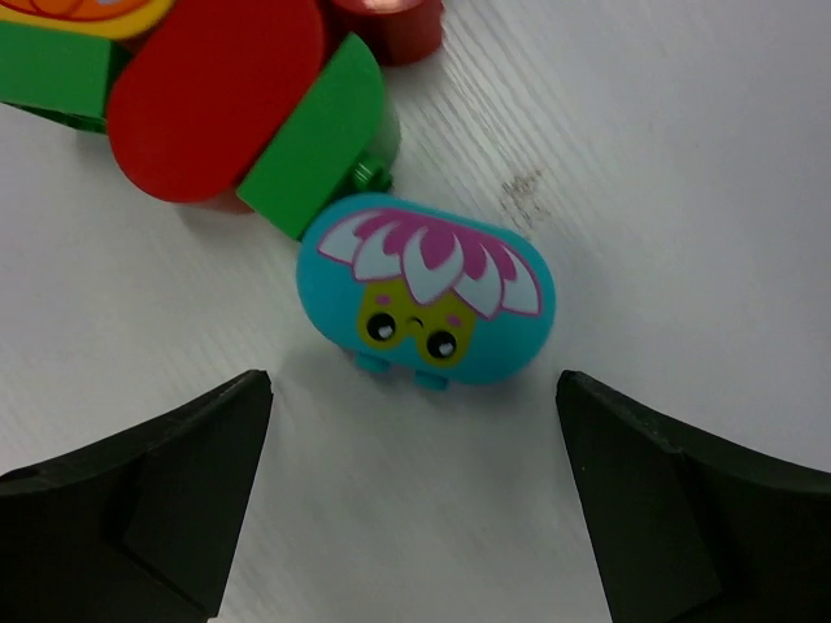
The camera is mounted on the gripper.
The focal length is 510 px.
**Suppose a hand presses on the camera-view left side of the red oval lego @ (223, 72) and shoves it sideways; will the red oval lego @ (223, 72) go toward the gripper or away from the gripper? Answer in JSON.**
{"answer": "toward the gripper"}

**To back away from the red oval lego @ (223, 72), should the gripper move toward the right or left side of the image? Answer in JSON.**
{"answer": "right"}

